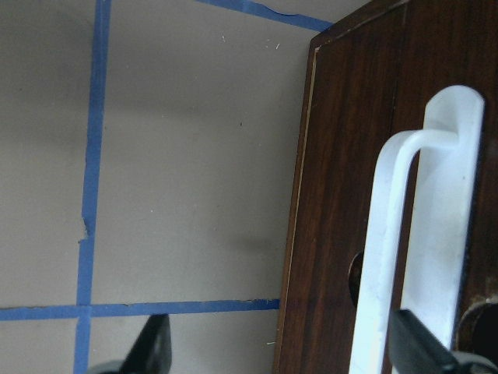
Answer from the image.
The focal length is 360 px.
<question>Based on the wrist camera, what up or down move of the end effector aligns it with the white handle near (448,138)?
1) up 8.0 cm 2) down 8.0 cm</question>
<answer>1) up 8.0 cm</answer>
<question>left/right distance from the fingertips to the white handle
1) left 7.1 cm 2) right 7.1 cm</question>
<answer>2) right 7.1 cm</answer>
